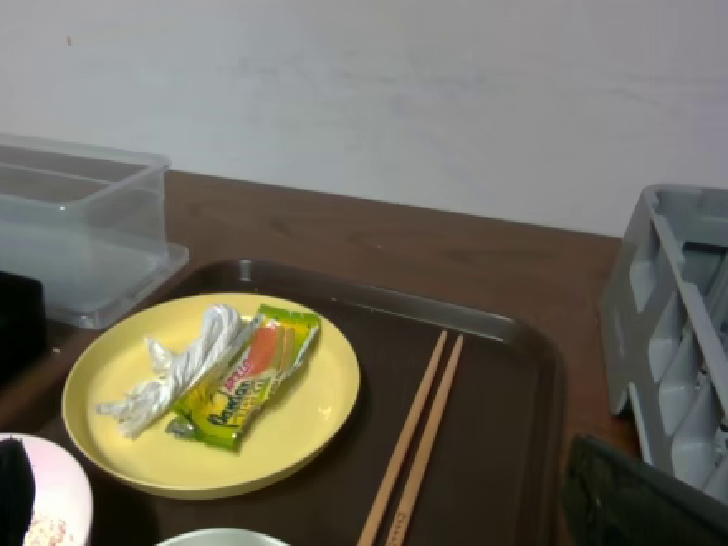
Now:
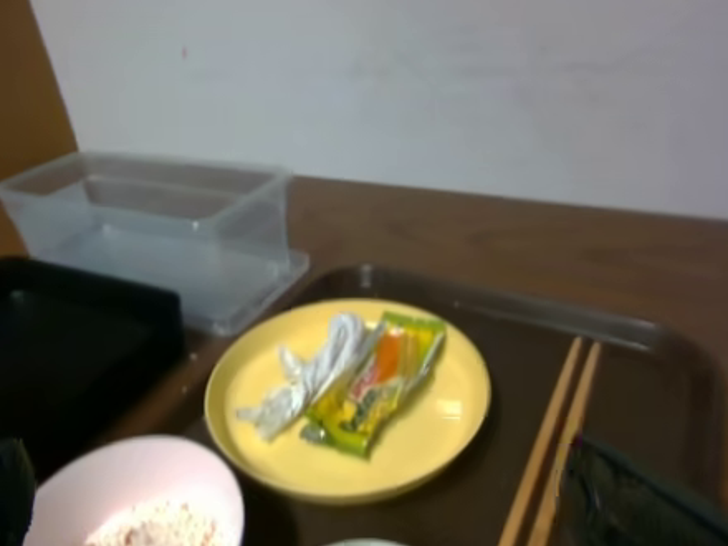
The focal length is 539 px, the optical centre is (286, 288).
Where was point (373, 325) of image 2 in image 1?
[249, 318]
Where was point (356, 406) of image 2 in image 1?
[228, 399]
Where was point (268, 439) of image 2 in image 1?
[132, 434]
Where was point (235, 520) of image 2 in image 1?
[84, 522]
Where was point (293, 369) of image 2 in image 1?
[163, 363]
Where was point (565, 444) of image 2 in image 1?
[429, 431]
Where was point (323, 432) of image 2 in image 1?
[191, 426]
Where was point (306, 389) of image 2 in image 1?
[176, 383]
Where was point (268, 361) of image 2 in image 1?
[137, 355]
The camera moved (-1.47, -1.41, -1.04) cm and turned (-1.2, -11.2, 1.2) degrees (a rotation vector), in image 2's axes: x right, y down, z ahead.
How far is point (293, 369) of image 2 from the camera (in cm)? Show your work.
Same point in image 1: (163, 363)
Lens distortion: small
Corrected for the turn = (163, 363) rotated by (1.2, 11.2, -1.2) degrees = (272, 351)
Shift in x = 272 - 293 = -21 px
Pixels from centre = 272 - 286 = -14 px
Depth = (focal length * move right - pixels from centre * move ahead) / shift = (539 * (-1.47) - (-14) * (-1.04)) / (-21) = (-792.33 - 14.56) / (-21) = -806.89 / (-21) = 38.4 cm
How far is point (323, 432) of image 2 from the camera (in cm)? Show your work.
Same point in image 1: (191, 426)
Lens distortion: small
Corrected for the turn = (191, 426) rotated by (1.2, 11.2, -1.2) degrees = (300, 413)
Shift in x = 300 - 323 = -23 px
Pixels from centre = 300 - 286 = 14 px
Depth = (focal length * move right - pixels from centre * move ahead) / shift = (539 * (-1.47) - 14 * (-1.04)) / (-23) = (-792.33 - (-14.56)) / (-23) = -777.77 / (-23) = 33.8 cm
